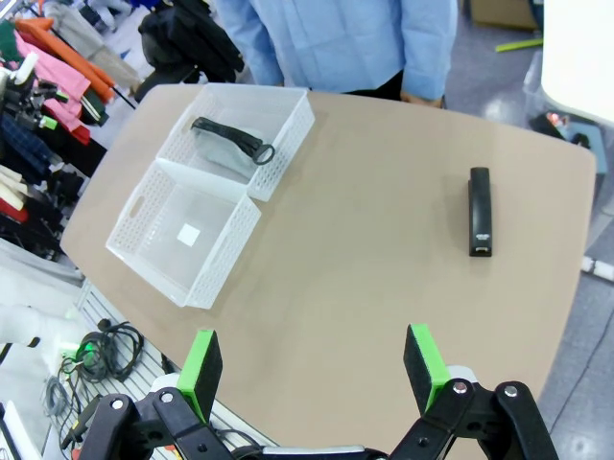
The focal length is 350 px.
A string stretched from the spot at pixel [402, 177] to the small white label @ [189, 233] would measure 41.1 cm.
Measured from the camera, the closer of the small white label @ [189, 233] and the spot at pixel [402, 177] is the spot at pixel [402, 177].
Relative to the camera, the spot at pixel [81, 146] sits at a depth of 165.6 cm.
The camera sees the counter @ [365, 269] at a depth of 49.6 cm.
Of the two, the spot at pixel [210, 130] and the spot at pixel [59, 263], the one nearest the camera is the spot at pixel [210, 130].
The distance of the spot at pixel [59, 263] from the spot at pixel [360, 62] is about 269.7 cm.
